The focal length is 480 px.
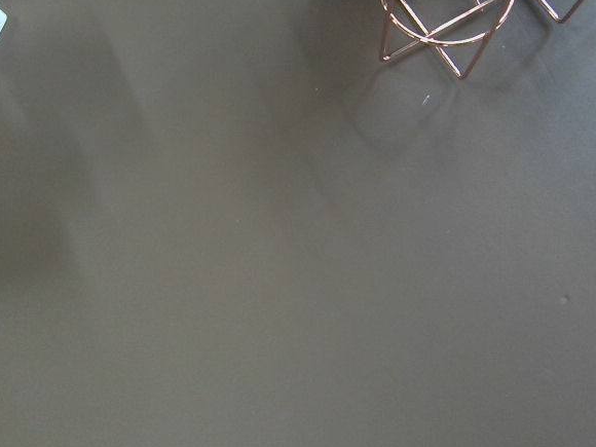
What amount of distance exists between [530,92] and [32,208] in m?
0.38

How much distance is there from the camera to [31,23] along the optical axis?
39.0 cm

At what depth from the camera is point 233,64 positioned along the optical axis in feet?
1.22

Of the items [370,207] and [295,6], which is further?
[295,6]

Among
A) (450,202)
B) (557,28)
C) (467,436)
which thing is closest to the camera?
(467,436)

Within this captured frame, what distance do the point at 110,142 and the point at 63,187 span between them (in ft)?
0.16

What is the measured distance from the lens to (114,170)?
0.36 meters

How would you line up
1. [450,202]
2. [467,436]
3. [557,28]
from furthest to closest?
[557,28]
[450,202]
[467,436]

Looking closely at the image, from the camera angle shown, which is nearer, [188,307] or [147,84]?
[188,307]

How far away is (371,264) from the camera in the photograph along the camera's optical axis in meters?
0.33

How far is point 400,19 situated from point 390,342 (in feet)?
0.80

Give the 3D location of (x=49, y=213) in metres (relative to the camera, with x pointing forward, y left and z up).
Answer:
(0.354, 0.185, 0.008)

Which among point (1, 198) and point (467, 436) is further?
point (1, 198)

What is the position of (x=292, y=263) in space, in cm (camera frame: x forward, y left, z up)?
(33.5, 0.4, -2.8)

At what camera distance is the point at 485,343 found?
317 mm

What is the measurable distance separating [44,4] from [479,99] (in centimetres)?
35.8

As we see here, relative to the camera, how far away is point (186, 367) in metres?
0.33

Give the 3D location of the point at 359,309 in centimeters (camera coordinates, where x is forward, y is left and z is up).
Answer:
(32.6, -4.2, -5.9)

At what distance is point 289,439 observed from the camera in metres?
0.31

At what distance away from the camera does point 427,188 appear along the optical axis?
341 mm

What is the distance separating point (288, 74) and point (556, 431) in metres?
0.31

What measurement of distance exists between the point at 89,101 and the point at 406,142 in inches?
9.66

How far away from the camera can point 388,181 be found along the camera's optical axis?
344mm
